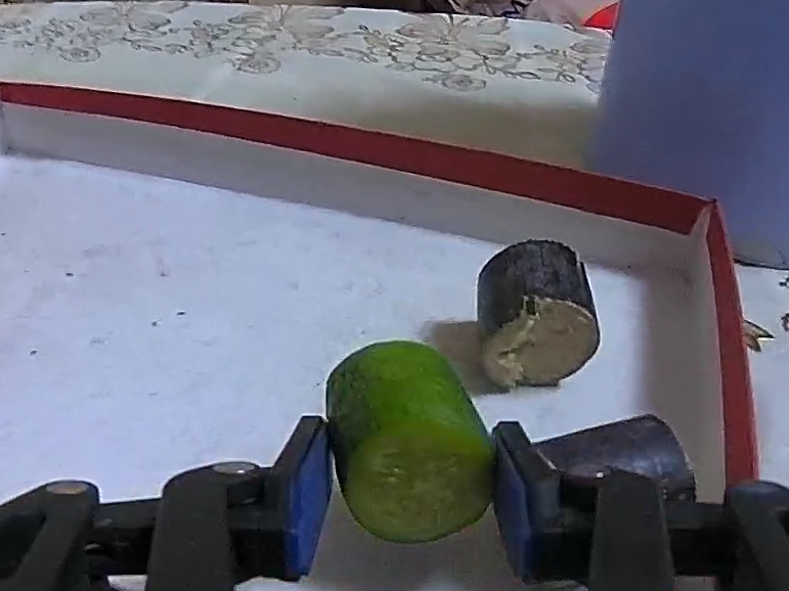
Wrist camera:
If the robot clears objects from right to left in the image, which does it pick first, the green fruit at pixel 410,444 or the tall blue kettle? the tall blue kettle
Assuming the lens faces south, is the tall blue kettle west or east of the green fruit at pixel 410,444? west
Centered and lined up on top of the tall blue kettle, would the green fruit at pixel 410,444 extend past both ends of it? no
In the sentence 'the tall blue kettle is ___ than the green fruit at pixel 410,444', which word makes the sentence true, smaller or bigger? bigger
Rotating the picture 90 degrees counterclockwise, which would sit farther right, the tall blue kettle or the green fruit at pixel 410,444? the green fruit
